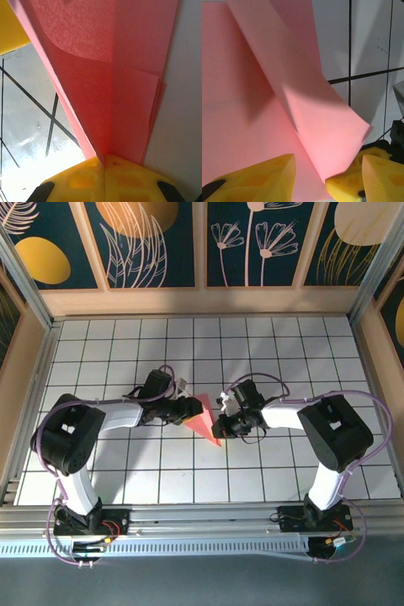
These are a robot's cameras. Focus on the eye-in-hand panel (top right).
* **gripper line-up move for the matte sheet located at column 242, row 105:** Left by 4.7cm, up by 3.0cm.
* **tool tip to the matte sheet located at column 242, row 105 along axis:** 1.2cm.
